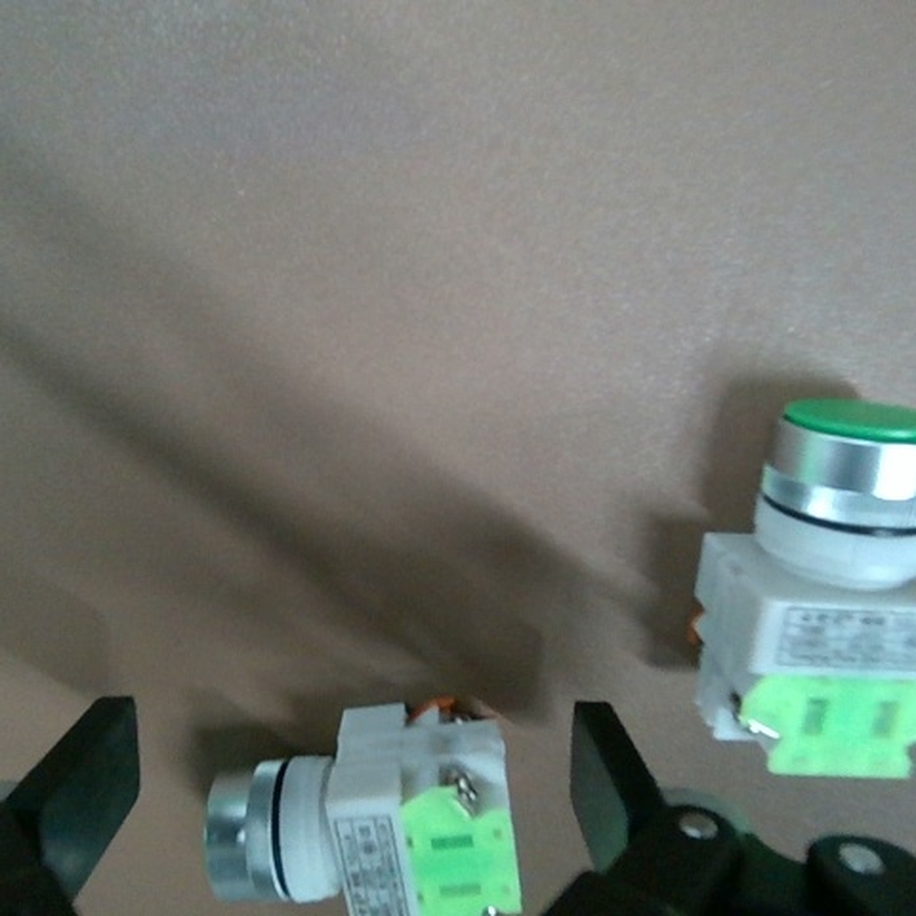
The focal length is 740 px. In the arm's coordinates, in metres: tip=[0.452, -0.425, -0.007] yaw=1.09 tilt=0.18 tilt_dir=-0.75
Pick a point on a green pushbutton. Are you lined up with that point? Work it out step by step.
Green pushbutton: at (367, 831)
Where the gripper would land: (356, 745)
Error right in the picture ~ 0.004 m
Error up in the picture ~ 0.000 m
Picture right, in the arm's axes = (cos(yaw), sin(yaw)) = (cos(1.09), sin(1.09)) = (0.462, 0.887)
Picture up, in the arm's axes = (-sin(yaw), cos(yaw)) = (-0.887, 0.462)
Move = error right * picture right + error up * picture up = 0.004 * (0.462, 0.887) + 0.000 * (-0.887, 0.462) = (0.002, 0.004) m
Target = tip + move = (0.452, -0.425) + (0.002, 0.004) = (0.454, -0.421) m
Length of the move = sqrt(0.002**2 + 0.004**2) = 0.004 m
Lined up (within 0.02 m)? 0.004 < 0.02, so yes
